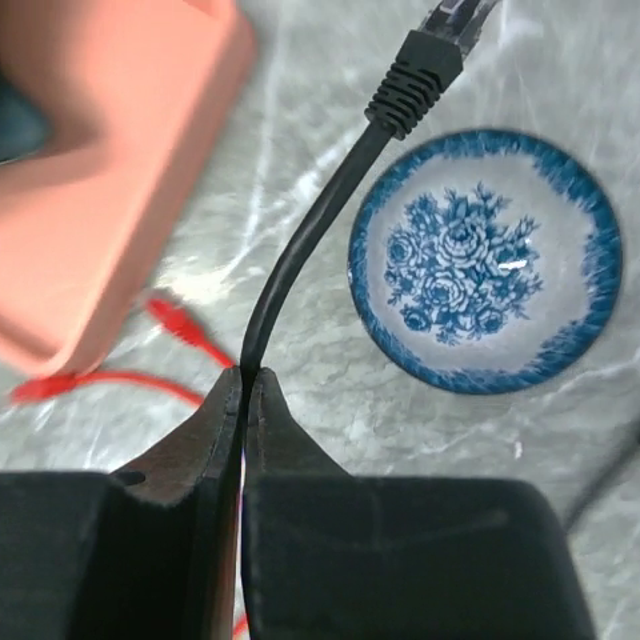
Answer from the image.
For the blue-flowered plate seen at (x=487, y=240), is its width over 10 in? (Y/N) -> N.
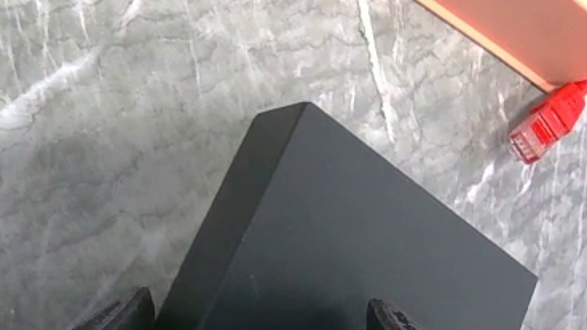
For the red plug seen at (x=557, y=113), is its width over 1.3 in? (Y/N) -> N.
